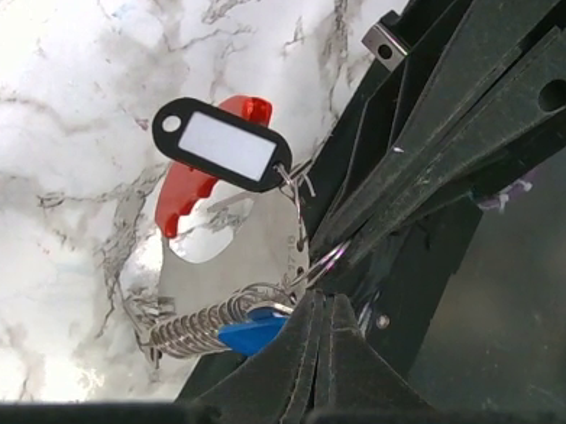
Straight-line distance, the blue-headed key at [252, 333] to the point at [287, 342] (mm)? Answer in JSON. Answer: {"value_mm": 83}
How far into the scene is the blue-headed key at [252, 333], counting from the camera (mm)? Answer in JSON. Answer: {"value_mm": 187}
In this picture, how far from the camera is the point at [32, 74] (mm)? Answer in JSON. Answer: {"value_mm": 326}
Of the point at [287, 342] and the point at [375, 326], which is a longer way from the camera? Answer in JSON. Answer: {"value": "point at [375, 326]"}
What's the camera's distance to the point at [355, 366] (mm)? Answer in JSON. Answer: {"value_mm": 91}
